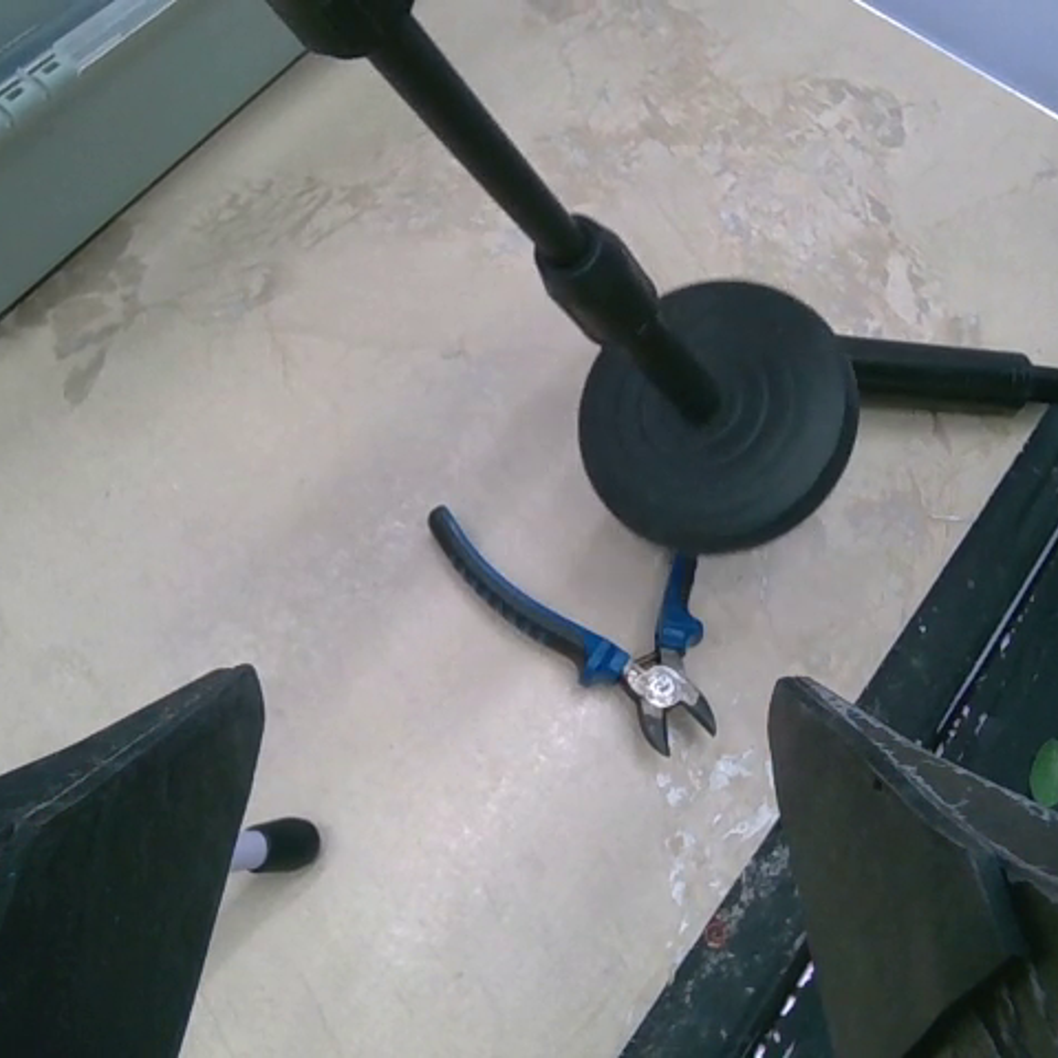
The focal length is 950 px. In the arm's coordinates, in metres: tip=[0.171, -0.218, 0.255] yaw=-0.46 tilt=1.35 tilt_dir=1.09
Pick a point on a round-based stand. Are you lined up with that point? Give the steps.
Round-based stand: at (721, 483)
Spot straight below the gripper: (473, 911)
Gap right in the image ≈ 0.085 m
Gap up in the image ≈ 0.142 m
Image right, in the arm's axes = (cos(yaw), sin(yaw)) = (cos(-0.46), sin(-0.46)) = (0.896, -0.444)
Image up, in the arm's axes = (-sin(yaw), cos(yaw)) = (0.444, 0.896)
Move = gap right × image right + gap up × image up = 0.085 × (0.896, -0.444) + 0.142 × (0.444, 0.896) = (0.139, 0.089) m
Target = tip + move = (0.171, -0.218) + (0.139, 0.089) = (0.310, -0.129) m
Distance to move = √(0.139² + 0.089²) = 0.165 m
Lined up (within 0.02 m)? 0.165 ≥ 0.02, so no
